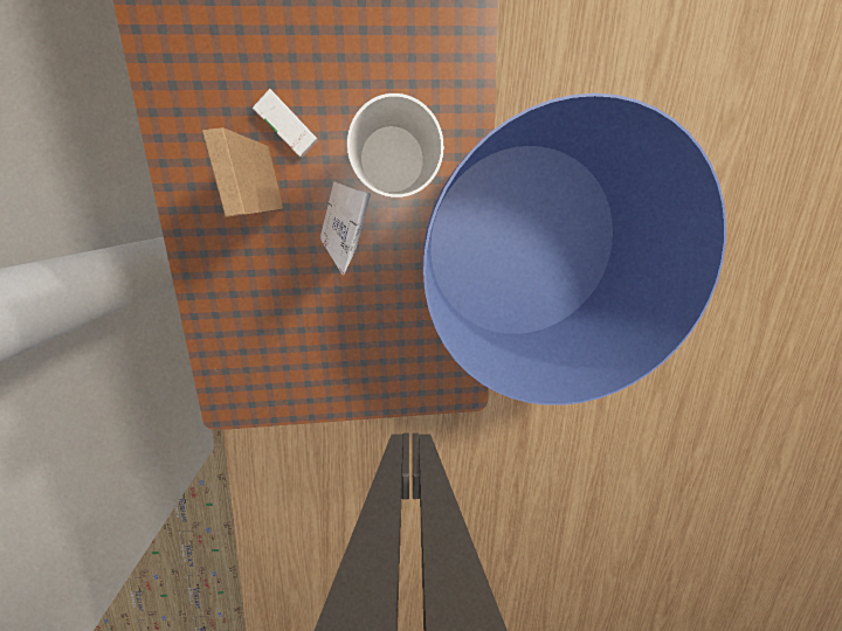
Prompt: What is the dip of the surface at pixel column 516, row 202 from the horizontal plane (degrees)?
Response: Approx. 0 deg

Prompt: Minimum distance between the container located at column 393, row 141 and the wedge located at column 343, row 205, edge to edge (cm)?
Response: Approx. 0.4 cm

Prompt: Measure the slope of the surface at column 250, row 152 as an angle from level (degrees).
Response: Approx. 90 deg

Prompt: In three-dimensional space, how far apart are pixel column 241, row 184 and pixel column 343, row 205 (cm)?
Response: Approx. 7.2 cm

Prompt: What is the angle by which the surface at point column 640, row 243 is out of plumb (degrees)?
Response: Approx. 10 deg

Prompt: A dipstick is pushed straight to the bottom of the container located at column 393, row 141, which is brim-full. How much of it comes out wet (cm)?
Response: Approx. 10.7 cm

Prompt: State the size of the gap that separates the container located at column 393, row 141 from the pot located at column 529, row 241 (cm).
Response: Approx. 0.9 cm

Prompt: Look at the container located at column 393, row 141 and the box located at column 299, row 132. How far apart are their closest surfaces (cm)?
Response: Approx. 3.8 cm

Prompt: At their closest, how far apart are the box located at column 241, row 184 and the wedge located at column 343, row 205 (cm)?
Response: Approx. 3.9 cm

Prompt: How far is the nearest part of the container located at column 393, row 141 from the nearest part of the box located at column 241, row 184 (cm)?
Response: Approx. 7.5 cm

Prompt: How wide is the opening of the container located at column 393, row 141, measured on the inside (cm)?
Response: Approx. 6.1 cm

